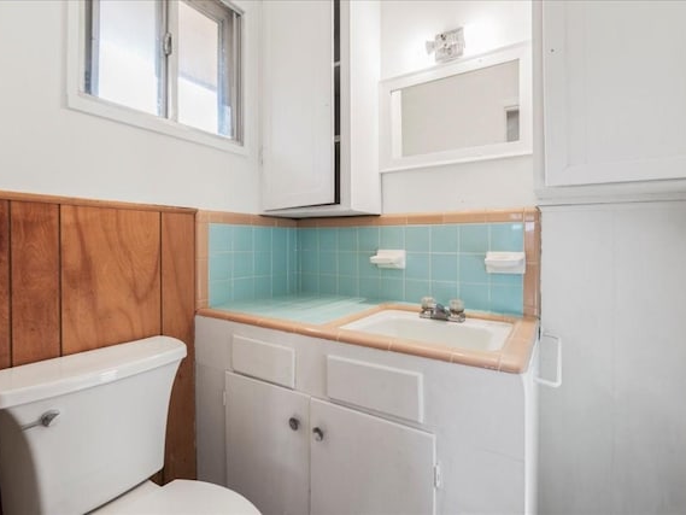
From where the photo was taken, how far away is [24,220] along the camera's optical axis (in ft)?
3.43

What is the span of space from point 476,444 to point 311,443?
1.72 ft

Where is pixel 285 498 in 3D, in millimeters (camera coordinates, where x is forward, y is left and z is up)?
(1183, 195, -816)

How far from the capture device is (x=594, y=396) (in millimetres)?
1201

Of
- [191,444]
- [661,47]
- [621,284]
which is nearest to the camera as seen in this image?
[661,47]

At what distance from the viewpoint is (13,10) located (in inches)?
40.1

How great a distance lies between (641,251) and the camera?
113 cm

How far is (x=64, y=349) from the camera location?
1124 mm

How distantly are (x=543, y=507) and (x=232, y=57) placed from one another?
234 centimetres

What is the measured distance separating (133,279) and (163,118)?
641 millimetres

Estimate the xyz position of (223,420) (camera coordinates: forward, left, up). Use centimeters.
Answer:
(137, 47, -64)

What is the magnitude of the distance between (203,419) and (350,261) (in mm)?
965

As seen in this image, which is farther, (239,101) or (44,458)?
(239,101)

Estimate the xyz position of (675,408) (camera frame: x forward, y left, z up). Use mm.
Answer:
(1094, -1066, -482)

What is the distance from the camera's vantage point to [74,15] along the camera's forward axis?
3.72ft

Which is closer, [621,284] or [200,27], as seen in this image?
[621,284]

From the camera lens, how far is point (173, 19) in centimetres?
146

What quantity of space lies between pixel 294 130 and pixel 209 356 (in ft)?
3.47

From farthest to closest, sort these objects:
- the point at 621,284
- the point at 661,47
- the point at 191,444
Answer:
the point at 191,444 → the point at 621,284 → the point at 661,47

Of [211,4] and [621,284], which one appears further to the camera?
[211,4]

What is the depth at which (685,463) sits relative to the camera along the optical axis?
108 centimetres

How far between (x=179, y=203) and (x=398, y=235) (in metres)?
0.96

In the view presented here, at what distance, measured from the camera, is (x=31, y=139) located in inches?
41.7
